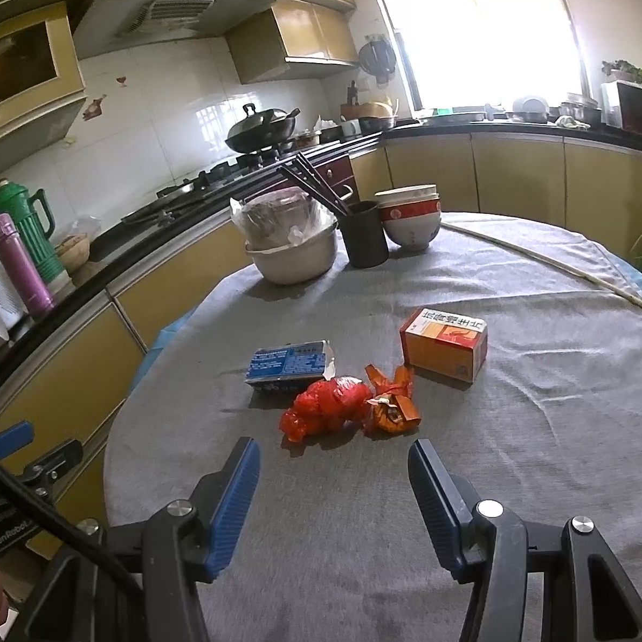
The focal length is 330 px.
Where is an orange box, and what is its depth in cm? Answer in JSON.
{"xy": [444, 342], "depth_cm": 30.8}
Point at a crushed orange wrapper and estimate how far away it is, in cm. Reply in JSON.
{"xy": [392, 405], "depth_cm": 29.9}
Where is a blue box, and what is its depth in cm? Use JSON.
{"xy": [289, 367], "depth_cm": 35.2}
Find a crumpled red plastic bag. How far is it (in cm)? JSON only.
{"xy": [325, 408], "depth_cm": 28.8}
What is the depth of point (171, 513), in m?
0.075
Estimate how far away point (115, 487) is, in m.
0.322
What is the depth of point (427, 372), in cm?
34.6
